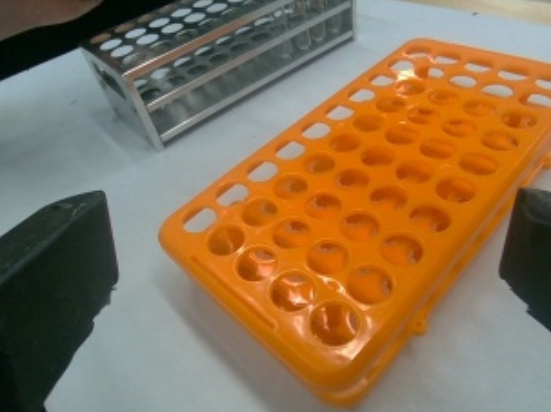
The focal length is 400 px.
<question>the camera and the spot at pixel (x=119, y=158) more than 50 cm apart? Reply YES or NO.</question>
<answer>NO</answer>
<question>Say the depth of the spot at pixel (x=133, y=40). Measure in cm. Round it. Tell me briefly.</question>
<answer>About 32 cm from the camera.</answer>
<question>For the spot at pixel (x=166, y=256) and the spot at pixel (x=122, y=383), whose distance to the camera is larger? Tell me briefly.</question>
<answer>The spot at pixel (x=166, y=256) sits farther back.</answer>
